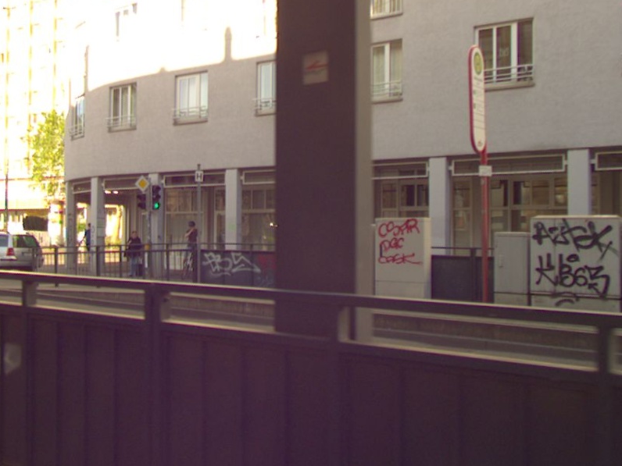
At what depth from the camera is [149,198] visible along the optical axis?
25.6 m

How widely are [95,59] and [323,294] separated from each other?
17.4 m

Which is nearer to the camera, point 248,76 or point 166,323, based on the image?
point 166,323

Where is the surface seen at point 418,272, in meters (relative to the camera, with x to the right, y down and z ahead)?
(1.63, 0.59, 12.77)

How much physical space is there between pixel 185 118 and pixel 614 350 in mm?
18060

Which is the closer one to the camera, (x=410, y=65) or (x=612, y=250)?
(x=612, y=250)

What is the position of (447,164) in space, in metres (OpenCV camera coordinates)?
(3.35, -1.70, 20.64)

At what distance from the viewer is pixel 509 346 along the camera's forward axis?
10.5 metres

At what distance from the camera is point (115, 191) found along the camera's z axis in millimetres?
33079

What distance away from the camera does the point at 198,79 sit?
24.9m

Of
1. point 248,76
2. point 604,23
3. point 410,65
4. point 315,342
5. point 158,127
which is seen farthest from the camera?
point 158,127

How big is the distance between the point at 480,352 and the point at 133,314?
6.20m

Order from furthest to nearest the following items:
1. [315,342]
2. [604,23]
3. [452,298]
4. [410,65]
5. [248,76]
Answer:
[248,76]
[410,65]
[604,23]
[452,298]
[315,342]

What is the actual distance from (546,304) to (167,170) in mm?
16079

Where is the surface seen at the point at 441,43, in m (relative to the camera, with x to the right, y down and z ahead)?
(3.23, -4.74, 20.67)

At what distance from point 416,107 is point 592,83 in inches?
164

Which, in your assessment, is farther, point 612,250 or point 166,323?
point 166,323

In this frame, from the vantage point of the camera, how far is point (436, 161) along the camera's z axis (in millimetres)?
20749

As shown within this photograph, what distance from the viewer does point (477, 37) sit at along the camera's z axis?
66.7ft

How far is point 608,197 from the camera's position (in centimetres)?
2148

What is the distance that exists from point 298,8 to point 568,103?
17.8 m

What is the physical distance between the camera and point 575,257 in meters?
11.6

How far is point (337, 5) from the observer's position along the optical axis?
2.38m
